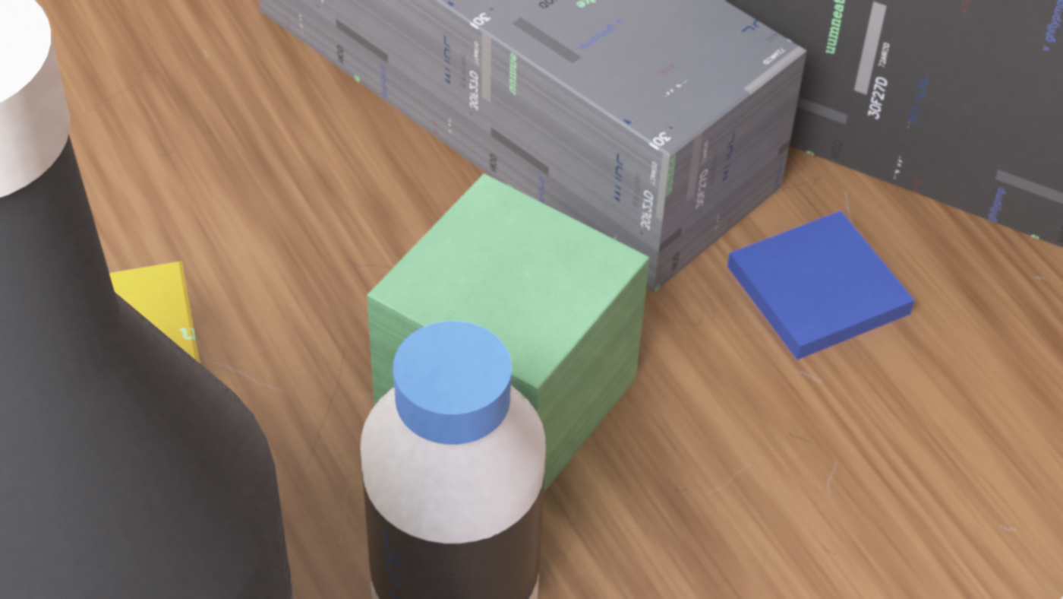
Query: Please report the distance between the lens and the block at column 526, row 299. Reply in plain English.
Result: The scene depth at the block at column 526, row 299 is 54.9 cm.
Query: Please report the distance between the lens and the tile at column 819, row 284. Reply in plain English.
Result: The scene depth at the tile at column 819, row 284 is 62.7 cm.
Query: Please report the distance between the lens and the spot at column 184, row 391. Reply in plain English.
Result: The scene depth at the spot at column 184, row 391 is 32.9 cm.
Query: Please report the distance between the lens and the spot at column 54, row 26. Reply in plain English.
Result: The scene depth at the spot at column 54, row 26 is 71.0 cm.
